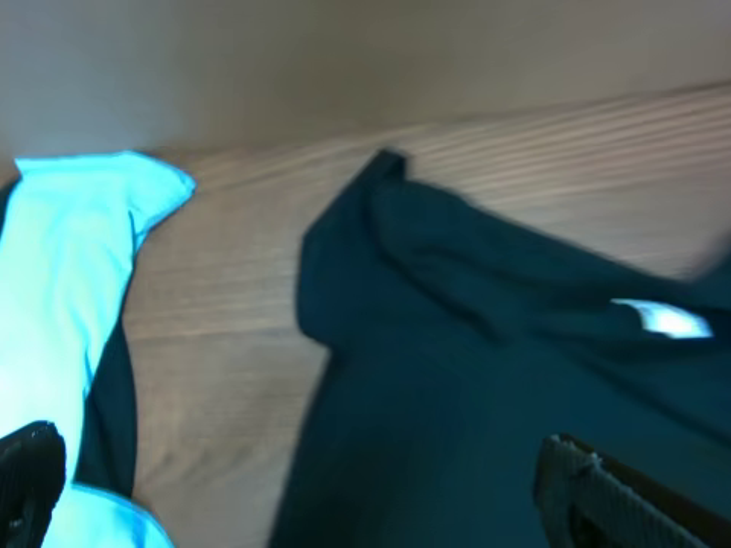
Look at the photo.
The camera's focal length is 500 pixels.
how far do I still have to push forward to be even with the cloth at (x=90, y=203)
~0.328 meters
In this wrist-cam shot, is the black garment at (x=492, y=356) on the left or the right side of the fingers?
Right
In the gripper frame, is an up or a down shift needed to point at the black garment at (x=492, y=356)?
Down
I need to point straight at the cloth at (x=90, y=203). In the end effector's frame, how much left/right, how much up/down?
Left by 0.179 meters; down by 0.055 meters
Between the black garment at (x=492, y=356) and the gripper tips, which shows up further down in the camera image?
The gripper tips
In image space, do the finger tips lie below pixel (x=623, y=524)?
No
